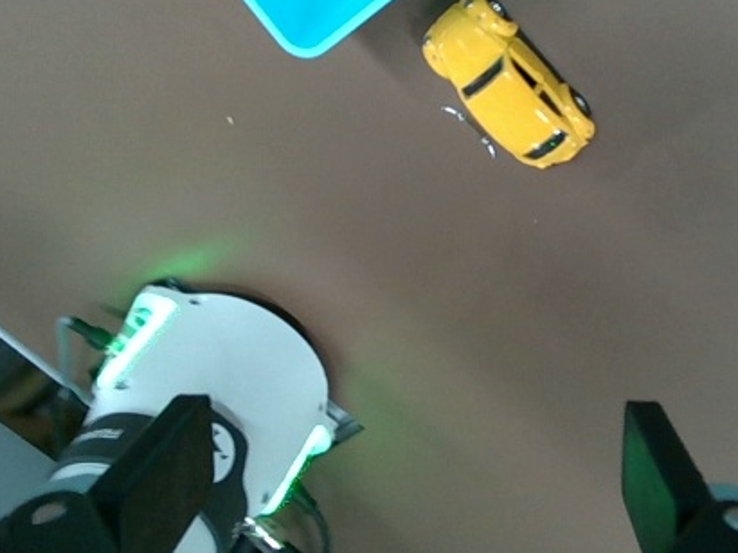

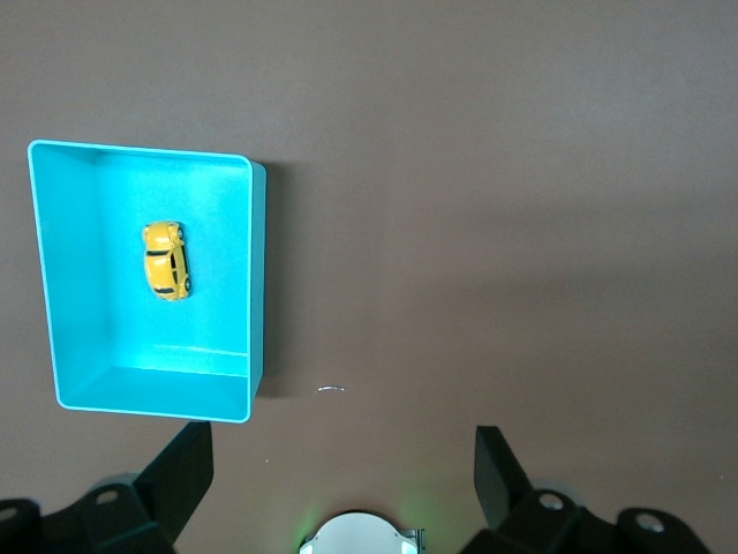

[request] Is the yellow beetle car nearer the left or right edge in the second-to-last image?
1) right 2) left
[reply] 1
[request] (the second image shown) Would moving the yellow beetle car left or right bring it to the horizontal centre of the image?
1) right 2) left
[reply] 1
